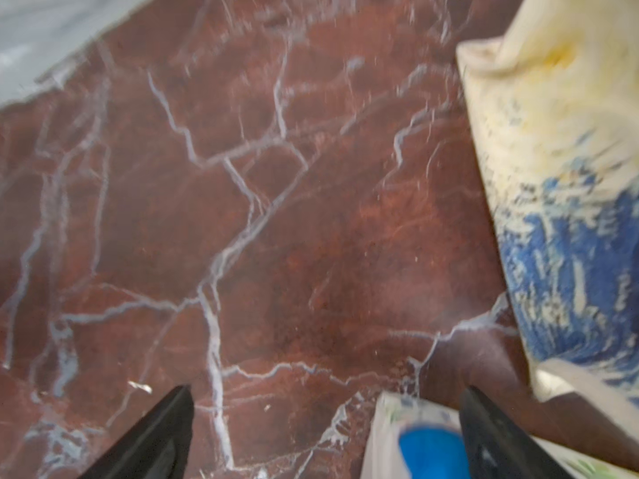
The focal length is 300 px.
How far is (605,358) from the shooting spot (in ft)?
0.34

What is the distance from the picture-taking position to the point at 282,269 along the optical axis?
14.6cm

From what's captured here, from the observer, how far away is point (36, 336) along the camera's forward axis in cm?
15.6

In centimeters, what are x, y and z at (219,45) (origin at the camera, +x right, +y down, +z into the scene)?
(-5.0, -9.2, 15.1)

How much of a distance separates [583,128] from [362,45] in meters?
0.10

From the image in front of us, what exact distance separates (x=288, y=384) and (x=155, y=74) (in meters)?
0.16

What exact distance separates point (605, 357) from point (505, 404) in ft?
0.15

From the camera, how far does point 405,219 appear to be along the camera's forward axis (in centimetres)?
14.1

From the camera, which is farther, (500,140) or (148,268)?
(148,268)

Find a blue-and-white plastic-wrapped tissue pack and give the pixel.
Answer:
[425, 449]

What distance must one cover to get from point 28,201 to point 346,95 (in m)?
0.17

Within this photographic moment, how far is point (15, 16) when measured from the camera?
0.16 meters

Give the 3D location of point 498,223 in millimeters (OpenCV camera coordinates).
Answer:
(81, -7, 132)

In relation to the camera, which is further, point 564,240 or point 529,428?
point 529,428

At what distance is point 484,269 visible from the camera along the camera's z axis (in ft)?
0.45

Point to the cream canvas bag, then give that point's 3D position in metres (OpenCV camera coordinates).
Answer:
(617, 200), at (0.099, -0.012, 0.095)

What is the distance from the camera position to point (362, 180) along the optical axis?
0.14 m

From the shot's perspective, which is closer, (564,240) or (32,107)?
(564,240)

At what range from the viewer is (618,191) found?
0.10 metres
